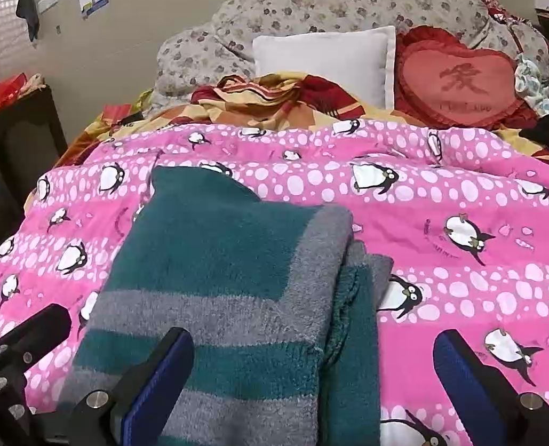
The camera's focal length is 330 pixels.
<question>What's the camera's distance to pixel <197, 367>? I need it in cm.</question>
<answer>16.7 cm</answer>
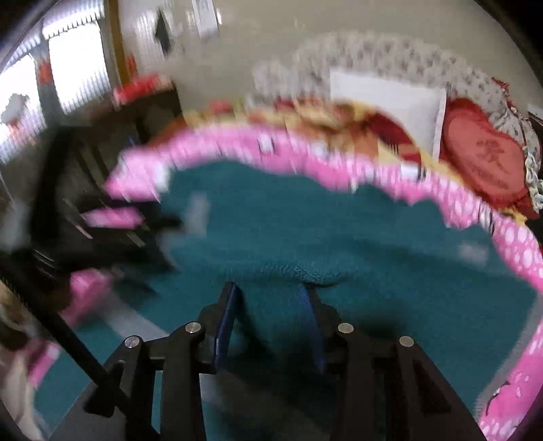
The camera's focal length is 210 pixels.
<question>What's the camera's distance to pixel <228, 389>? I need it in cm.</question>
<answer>10.6 cm</answer>
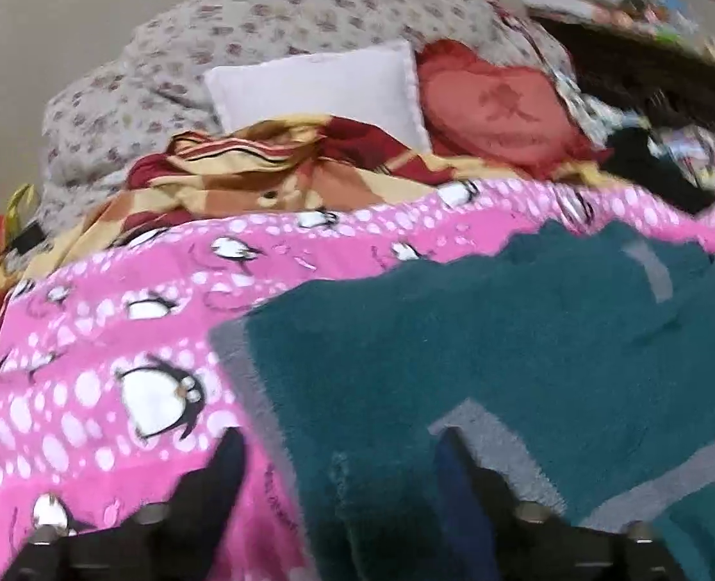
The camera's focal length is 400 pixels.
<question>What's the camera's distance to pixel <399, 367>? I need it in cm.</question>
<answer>20.1 cm</answer>
